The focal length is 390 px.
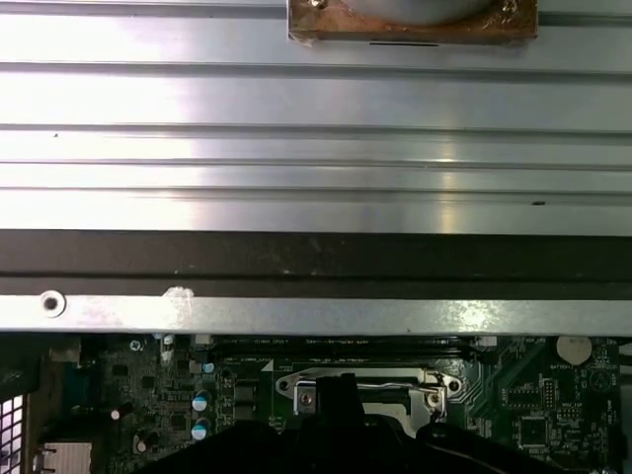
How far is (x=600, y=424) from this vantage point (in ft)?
0.713

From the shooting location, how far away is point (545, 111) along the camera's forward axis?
0.253 m

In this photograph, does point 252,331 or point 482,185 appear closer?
point 252,331

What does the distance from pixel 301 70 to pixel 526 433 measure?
25.2 cm

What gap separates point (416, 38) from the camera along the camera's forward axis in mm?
247

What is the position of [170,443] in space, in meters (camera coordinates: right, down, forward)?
(-0.078, 0.111, 0.212)

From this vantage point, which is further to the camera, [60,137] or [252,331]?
[60,137]

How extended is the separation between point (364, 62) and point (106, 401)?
9.90 inches

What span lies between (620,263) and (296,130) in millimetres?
205

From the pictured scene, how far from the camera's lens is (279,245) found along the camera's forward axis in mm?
69

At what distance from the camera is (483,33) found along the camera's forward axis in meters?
0.243

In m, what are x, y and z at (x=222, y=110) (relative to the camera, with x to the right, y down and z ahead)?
(-0.058, -0.083, 0.248)

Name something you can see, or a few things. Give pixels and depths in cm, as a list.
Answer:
- cover [301,395]: 21.1 cm

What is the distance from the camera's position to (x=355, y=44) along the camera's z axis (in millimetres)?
249

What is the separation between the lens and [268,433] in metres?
0.105

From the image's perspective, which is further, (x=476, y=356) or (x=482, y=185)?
(x=482, y=185)

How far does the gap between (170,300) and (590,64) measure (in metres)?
0.304

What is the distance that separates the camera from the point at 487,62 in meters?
0.251
